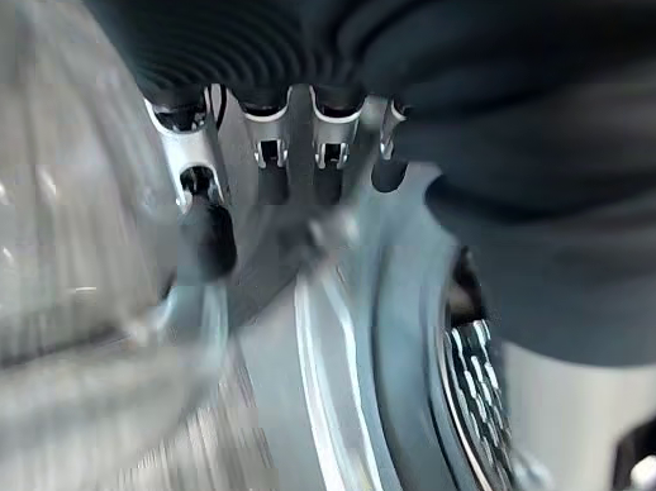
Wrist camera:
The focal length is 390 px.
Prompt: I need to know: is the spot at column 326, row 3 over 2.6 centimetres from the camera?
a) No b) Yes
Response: b) Yes

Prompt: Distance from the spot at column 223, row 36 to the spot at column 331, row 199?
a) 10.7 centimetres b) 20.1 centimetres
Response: a) 10.7 centimetres

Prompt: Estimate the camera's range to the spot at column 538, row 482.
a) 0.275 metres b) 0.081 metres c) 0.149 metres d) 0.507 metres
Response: b) 0.081 metres

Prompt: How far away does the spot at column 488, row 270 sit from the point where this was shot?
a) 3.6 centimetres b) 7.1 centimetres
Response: b) 7.1 centimetres

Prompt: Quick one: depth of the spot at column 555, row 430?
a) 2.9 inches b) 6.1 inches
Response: a) 2.9 inches

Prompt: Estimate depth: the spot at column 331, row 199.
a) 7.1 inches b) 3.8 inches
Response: a) 7.1 inches

